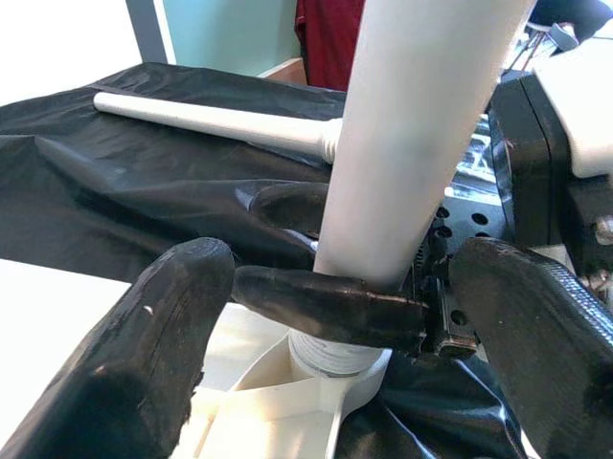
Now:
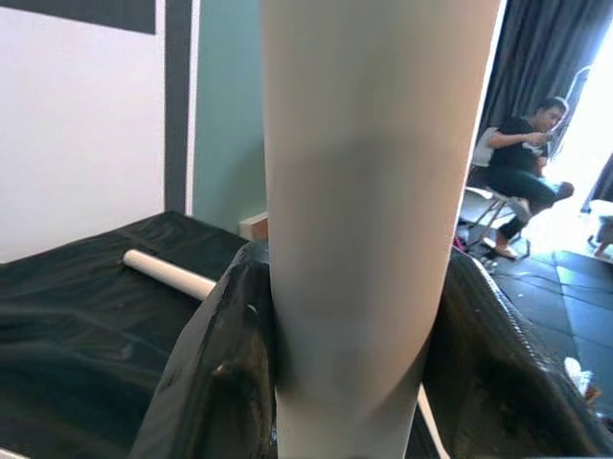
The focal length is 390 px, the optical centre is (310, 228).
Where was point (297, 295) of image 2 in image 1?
moved
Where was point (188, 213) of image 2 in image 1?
[170, 63]
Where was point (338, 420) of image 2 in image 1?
moved
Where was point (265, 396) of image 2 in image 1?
on the gripper
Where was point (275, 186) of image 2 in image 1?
moved
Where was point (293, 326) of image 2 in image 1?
moved
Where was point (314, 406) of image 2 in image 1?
moved
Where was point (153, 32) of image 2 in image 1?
out of view
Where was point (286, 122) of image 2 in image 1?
moved
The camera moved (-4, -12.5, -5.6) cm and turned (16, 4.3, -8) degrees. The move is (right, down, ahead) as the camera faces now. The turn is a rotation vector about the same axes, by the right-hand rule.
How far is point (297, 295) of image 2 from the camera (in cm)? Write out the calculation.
Same point in image 1: it moved, so can't triangulate
Depth by eye ≈ 6.6 cm
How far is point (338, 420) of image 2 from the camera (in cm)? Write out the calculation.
Same point in image 1: it moved, so can't triangulate
Depth by eye ≈ 7.4 cm
